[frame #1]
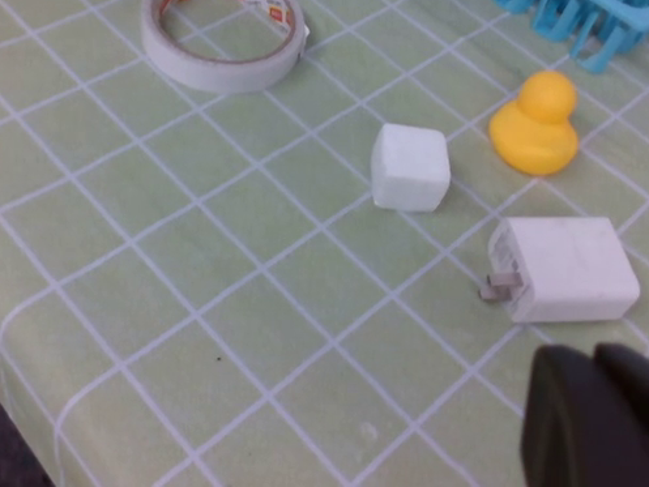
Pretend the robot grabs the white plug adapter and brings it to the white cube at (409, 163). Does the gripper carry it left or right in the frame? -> left
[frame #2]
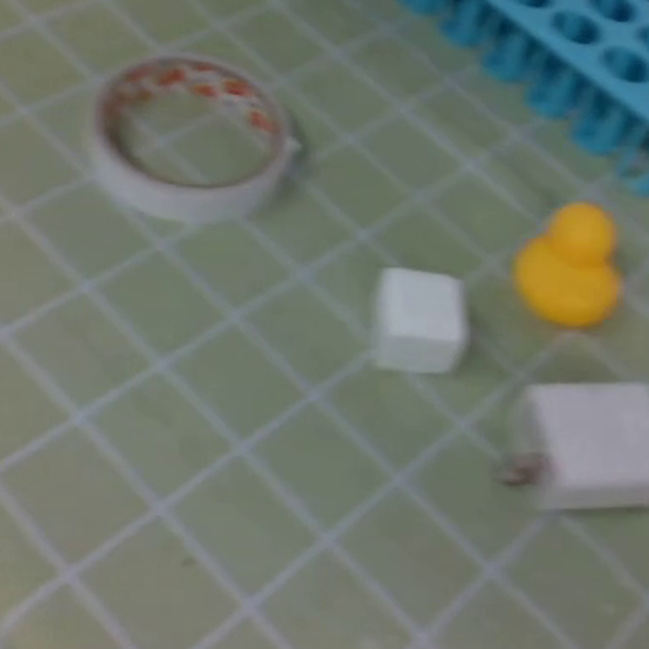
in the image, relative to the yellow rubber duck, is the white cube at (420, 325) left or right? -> left
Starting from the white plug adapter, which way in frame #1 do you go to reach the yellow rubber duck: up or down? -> up
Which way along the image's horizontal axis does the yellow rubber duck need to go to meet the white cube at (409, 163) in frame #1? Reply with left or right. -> left
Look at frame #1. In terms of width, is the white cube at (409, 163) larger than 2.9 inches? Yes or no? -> no
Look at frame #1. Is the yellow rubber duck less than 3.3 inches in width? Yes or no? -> yes
